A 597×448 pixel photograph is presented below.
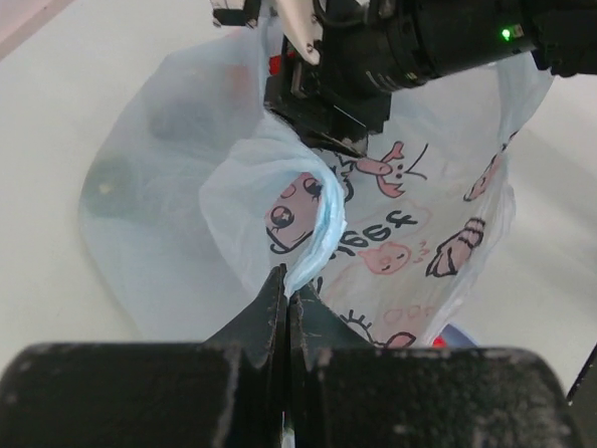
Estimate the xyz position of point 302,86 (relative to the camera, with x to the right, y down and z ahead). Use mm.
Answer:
(2, -83, 237)

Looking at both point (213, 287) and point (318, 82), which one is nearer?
point (318, 82)

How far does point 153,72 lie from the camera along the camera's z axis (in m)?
0.438

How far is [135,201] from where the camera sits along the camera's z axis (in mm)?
398

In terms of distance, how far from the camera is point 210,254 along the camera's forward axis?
387 millimetres

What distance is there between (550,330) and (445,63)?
306 mm

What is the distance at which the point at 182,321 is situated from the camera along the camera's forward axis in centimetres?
37.1

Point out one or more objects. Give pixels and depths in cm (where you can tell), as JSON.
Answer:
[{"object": "dark fruit", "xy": [170, 118], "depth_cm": 42.1}, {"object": "bag", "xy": [315, 212]}, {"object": "film", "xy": [289, 279]}]

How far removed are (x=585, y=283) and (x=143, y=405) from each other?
1.595 ft

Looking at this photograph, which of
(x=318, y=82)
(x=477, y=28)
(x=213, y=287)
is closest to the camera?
(x=477, y=28)

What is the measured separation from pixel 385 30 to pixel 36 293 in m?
0.379

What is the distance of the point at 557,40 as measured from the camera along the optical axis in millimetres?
182

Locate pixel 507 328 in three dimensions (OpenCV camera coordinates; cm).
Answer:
(20.5, 10.3, 38.7)

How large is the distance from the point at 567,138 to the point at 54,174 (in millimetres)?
563

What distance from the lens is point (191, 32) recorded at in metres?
0.456

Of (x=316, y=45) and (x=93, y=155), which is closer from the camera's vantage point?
(x=316, y=45)

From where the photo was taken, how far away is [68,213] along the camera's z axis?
0.394m

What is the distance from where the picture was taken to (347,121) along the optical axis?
0.915 feet
